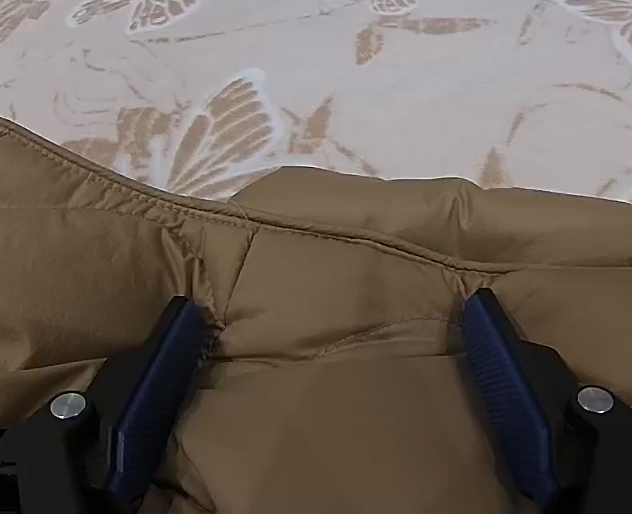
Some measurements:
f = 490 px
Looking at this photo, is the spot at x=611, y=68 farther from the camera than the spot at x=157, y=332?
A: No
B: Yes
B: Yes
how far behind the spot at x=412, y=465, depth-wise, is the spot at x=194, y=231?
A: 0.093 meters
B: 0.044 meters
B: 0.044 meters
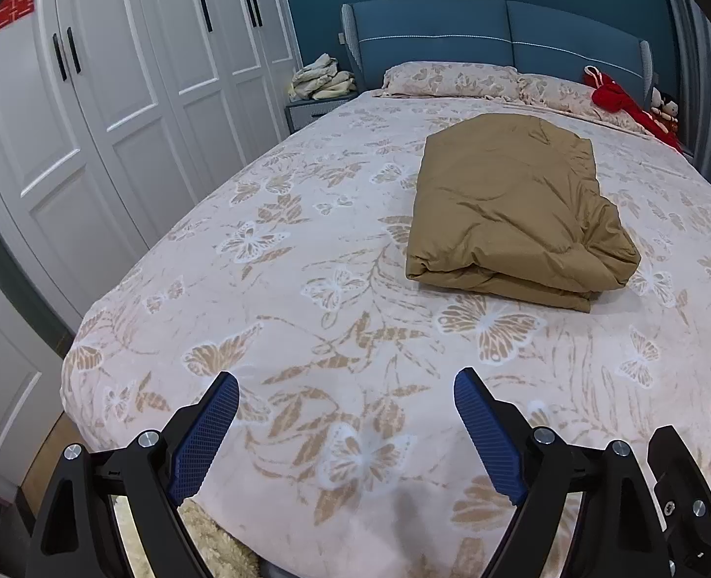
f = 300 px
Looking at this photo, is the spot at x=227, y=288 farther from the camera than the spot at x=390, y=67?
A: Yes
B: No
B: No
